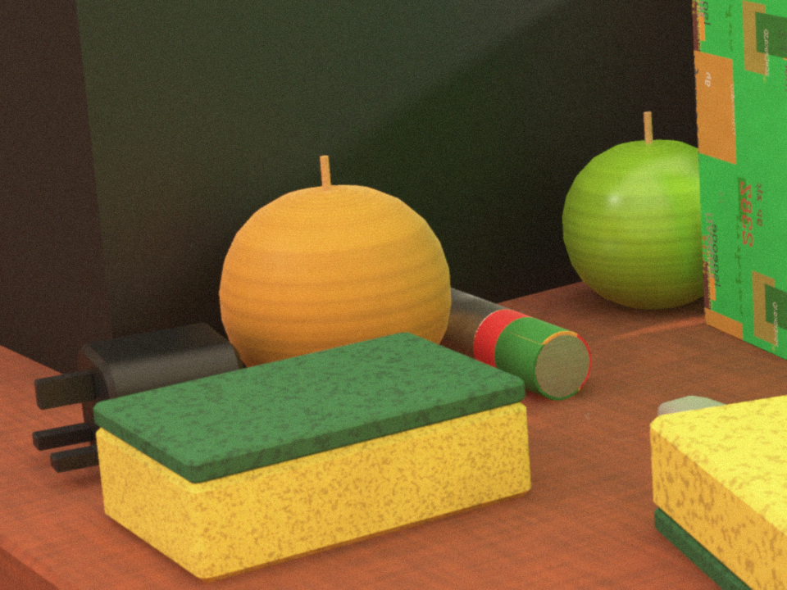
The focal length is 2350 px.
**Could you tell me how far apart the spot at (426, 568) and the battery at (518, 346) really are? (Unit: metres) Answer in JSON.**
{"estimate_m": 0.134}

**Find the distance between the sponge at (311, 452) and the camera. (Unit: metres) Answer in JSON.**
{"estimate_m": 0.582}

**For the battery at (518, 346) and the spot at (388, 550), which is farther from the camera? Answer in JSON.**
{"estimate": "battery at (518, 346)"}

**farther from camera: the spot at (161, 240) or the spot at (426, 568)? Answer in JSON.**
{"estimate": "spot at (161, 240)"}

**Tell me how much more distant the spot at (188, 250) is than the spot at (152, 407). (Unit: metres) Answer in JSON.**
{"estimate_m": 0.121}

**From the viewpoint of this shot, is the spot at (140, 383) under 0.34 m away? Answer in JSON.**
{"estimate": false}

**Distance, the spot at (152, 407) to the spot at (388, 550)? (Unit: metres) Answer in JSON.**
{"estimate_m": 0.074}

